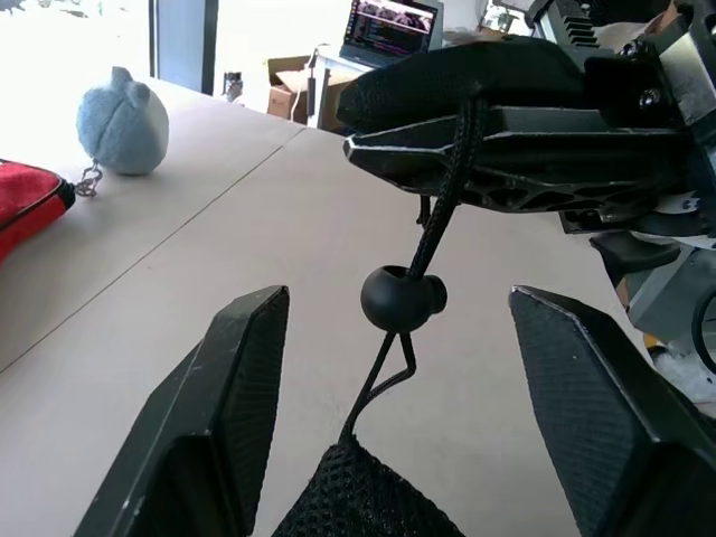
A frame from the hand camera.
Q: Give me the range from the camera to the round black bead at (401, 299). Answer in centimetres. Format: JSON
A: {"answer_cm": 10.0}
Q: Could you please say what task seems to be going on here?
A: Handling a black mesh drawstring pouch
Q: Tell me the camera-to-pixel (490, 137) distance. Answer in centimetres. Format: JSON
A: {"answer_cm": 9.1}
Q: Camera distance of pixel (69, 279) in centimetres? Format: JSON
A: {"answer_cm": 28.2}
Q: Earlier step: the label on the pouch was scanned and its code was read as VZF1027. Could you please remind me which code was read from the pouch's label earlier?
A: The code read from the pouch's label was VZF1027.
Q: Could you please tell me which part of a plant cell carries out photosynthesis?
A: The chloroplast
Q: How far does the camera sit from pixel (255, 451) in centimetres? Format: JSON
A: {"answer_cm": 7.3}
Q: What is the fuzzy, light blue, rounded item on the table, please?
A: It looks like a small plush toy attached to a chain.
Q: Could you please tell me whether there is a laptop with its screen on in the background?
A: Yes, there is an open laptop with its screen on in the background.
